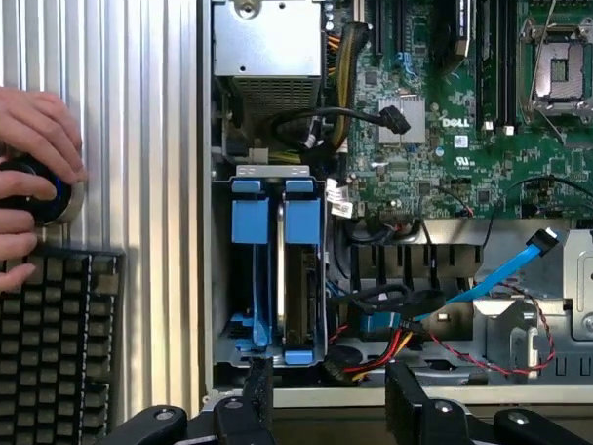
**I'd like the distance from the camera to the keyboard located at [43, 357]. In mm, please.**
357 mm.

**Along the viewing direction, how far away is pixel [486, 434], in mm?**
Around 92 mm.

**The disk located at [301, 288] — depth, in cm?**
Its depth is about 24.0 cm.

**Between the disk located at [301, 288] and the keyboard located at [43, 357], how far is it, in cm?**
28.2 cm

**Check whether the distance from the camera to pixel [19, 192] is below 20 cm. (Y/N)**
N

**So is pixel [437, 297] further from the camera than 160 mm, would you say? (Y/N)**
Y

